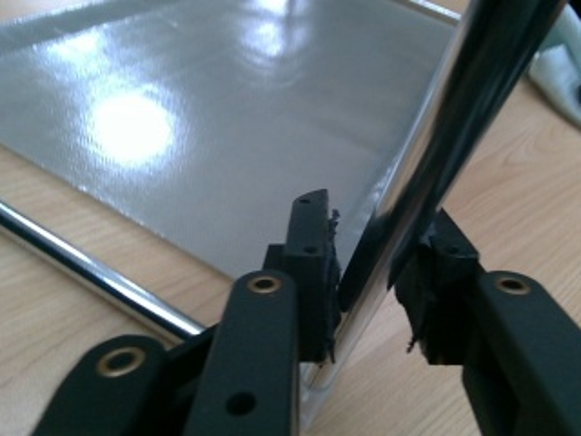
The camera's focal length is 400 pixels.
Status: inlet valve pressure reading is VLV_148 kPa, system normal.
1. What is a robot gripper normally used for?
Grasping and holding objects.
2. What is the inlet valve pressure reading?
VLV_148 kPa
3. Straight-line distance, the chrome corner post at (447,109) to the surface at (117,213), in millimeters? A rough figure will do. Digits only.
158
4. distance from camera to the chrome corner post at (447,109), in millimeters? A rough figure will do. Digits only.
62
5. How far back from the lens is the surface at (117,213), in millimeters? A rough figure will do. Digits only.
181
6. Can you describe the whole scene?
Two black gripper jaws with brass-coloured rings are on either side of a shiny metal post. Behind them, a glossy grey sheet catches bright reflections, and another shiny metal rod is at the left. Everything is set against a light wood-grain surface.
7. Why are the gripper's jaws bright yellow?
They aren't yellow; they're black.
